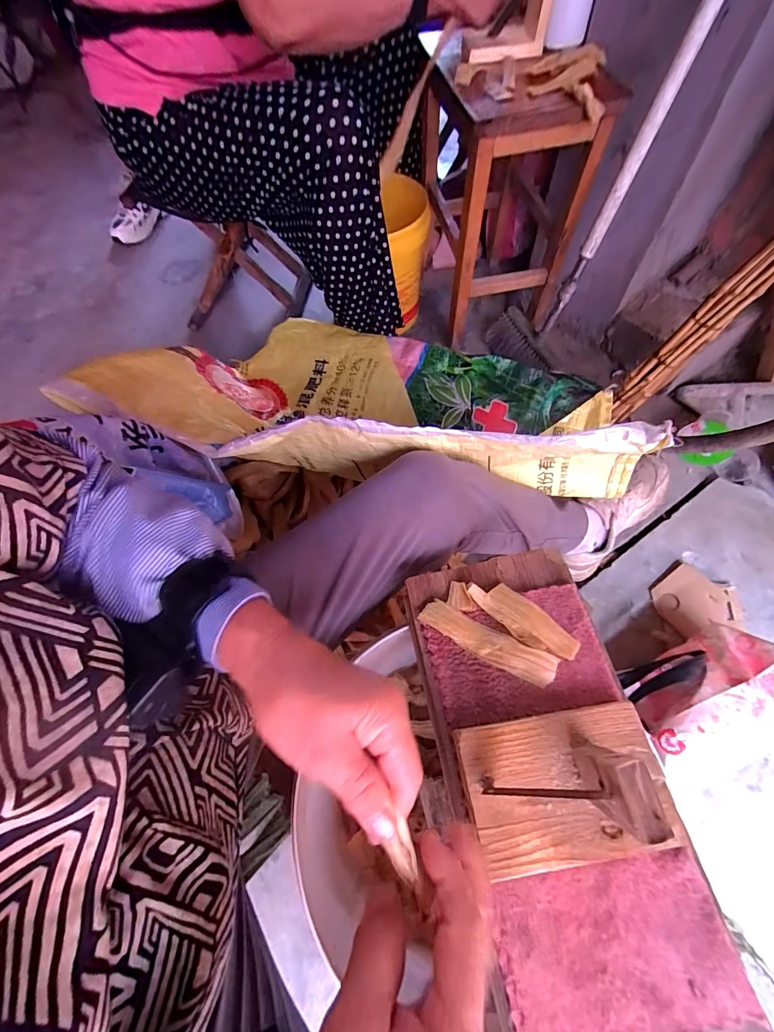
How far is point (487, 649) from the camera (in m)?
0.335
